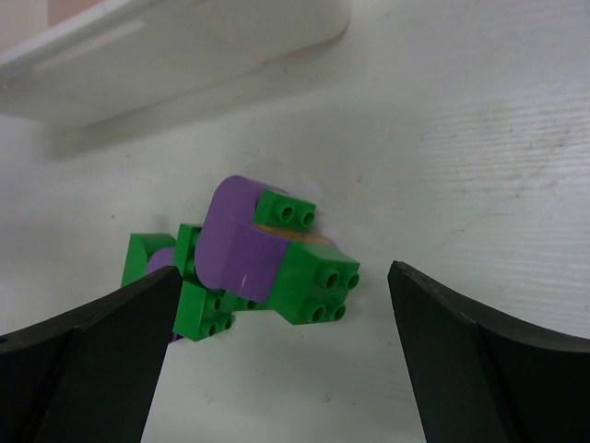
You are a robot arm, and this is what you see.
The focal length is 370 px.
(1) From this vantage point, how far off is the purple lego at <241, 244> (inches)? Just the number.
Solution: 6.5
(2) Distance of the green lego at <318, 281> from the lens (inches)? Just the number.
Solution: 6.1
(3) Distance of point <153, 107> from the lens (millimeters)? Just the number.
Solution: 266
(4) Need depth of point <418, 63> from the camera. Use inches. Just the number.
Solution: 7.4
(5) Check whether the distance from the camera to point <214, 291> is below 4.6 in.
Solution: Nope
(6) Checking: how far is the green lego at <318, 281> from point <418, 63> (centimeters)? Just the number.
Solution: 12.6
